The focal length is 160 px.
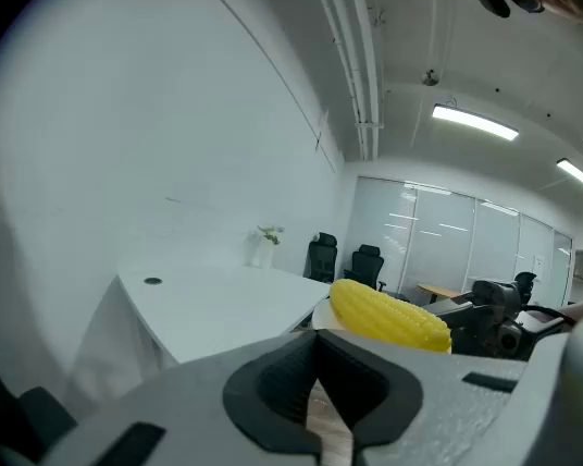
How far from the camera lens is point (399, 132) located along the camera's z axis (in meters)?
2.667

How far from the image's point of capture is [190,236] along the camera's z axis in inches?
31.43

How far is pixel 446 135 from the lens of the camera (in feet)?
7.283

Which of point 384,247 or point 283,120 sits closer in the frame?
point 283,120

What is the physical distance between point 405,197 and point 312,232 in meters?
1.916

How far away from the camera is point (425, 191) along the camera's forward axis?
7.807ft

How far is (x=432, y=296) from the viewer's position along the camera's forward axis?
1877 millimetres

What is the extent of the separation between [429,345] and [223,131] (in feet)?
3.661

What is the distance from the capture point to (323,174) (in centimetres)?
221.4

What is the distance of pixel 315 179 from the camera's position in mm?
2014

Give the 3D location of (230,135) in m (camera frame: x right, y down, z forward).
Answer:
(-0.364, -0.568, 0.888)

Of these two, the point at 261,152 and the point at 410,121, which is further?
the point at 410,121

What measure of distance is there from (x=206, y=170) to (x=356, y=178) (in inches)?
111.83

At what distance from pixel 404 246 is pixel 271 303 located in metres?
2.758

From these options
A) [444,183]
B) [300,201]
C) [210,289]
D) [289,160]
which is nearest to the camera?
[210,289]

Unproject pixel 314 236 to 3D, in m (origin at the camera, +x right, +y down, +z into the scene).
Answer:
(0.325, 0.051, 2.285)

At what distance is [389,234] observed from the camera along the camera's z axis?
2609 mm

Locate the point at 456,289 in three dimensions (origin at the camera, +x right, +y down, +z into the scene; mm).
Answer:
(2816, 908, 1906)

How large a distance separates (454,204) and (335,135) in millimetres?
2397

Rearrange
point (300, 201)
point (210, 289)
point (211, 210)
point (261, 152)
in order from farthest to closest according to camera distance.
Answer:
point (300, 201), point (261, 152), point (211, 210), point (210, 289)

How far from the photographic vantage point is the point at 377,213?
2.754 metres

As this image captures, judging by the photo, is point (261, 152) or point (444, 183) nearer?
point (261, 152)

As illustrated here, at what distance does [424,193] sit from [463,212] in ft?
2.679
